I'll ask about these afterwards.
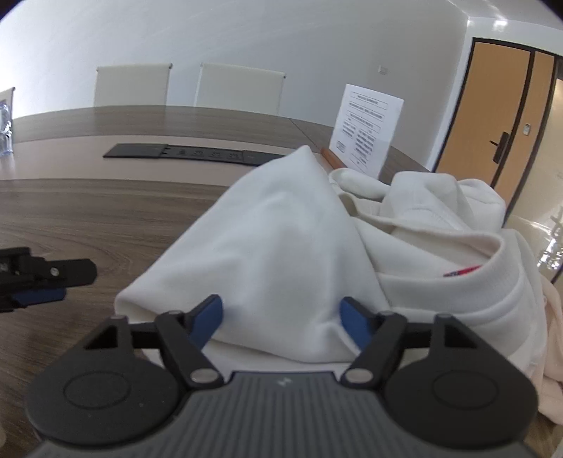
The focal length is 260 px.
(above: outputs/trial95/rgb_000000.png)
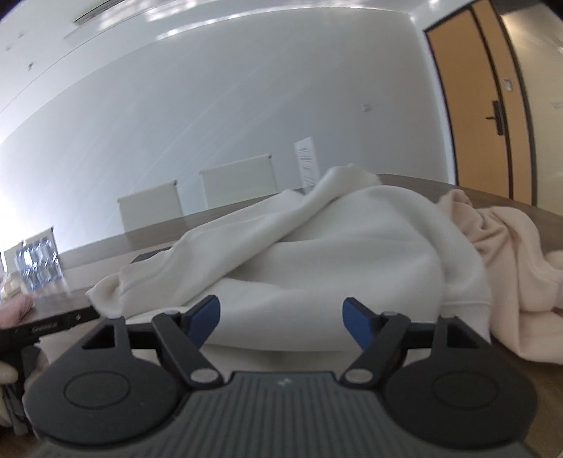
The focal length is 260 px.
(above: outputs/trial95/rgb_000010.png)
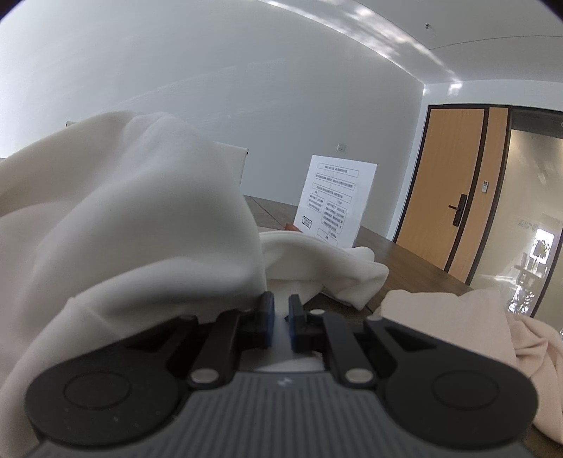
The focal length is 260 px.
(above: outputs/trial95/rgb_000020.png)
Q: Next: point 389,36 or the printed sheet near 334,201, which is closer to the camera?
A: the printed sheet near 334,201
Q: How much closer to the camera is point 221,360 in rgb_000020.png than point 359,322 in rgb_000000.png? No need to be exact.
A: 4 centimetres
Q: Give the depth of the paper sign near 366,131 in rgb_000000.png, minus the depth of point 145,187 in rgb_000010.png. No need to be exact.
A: -190 centimetres
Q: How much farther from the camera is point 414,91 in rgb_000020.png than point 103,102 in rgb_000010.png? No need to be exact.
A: 61 centimetres
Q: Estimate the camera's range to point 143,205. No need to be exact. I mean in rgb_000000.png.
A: 33 centimetres
